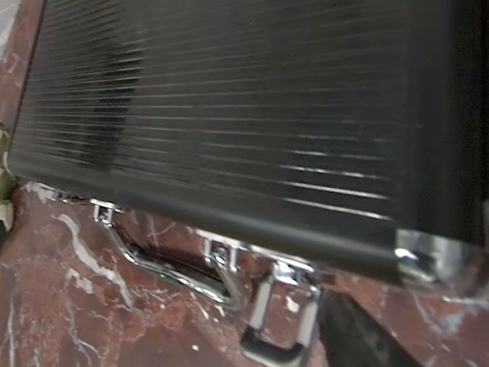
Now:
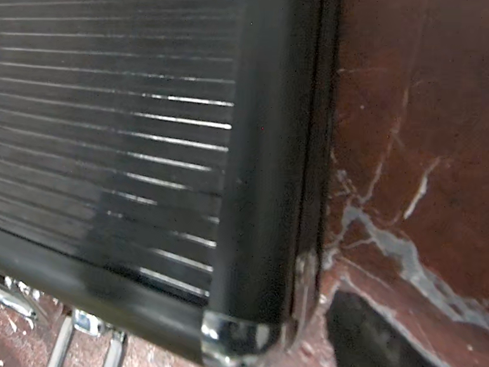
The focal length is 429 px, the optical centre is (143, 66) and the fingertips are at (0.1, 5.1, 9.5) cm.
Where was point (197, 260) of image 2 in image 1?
[385, 194]
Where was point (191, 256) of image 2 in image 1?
[379, 192]
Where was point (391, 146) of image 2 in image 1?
out of view
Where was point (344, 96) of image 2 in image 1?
out of view
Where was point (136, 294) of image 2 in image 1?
[331, 231]
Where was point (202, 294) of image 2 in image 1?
[393, 222]
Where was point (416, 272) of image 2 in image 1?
out of view
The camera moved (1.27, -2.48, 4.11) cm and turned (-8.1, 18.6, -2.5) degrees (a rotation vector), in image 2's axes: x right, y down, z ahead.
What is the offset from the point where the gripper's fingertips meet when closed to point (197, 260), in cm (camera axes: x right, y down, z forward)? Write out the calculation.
Match in image 1: (385, 194)
Lens distortion: small
Corrected for the turn = (385, 194) rotated by (8.1, -18.6, 2.5) degrees = (217, 126)
Shift in y = 126 - 260 = -134 px
Pixels from centre = 126 - 66 = 60 px
Depth = (focal length * move down - pixels from centre * move ahead) / shift = (429 * (-2.48) - 60 * 4.11) / (-134) = (-1063.92 - 246.6) / (-134) = -1310.52 / (-134) = 9.8 cm
Right of the camera ~ 1.2 cm
Down from the camera ~ 4.1 cm
From the fingertips = (right, down, depth) - fingertips = (1.2, 4.1, 9.8) - (0.1, 5.1, 9.5) = (1.1, -1.0, 0.3) cm
Between the fingers? maybe
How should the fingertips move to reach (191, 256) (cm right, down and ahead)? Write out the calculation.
Match in image 1: (379, 192)
Lens distortion: small
Corrected for the turn = (379, 192) rotated by (8.1, -18.6, 2.5) degrees = (213, 124)
Shift in y = 124 - 256 = -132 px
Pixels from centre = 124 - 66 = 58 px
Depth = (focal length * move down - pixels from centre * move ahead) / shift = (429 * (-2.48) - 58 * 4.11) / (-132) = (-1063.92 - 238.38) / (-132) = -1302.3 / (-132) = 9.9 cm
Right of the camera ~ 1.1 cm
Down from the camera ~ 4.1 cm
From the fingertips = (right, down, depth) - fingertips = (1.1, 4.1, 9.9) - (0.1, 5.1, 9.5) = (1.0, -1.0, 0.4) cm
Between the fingers? maybe
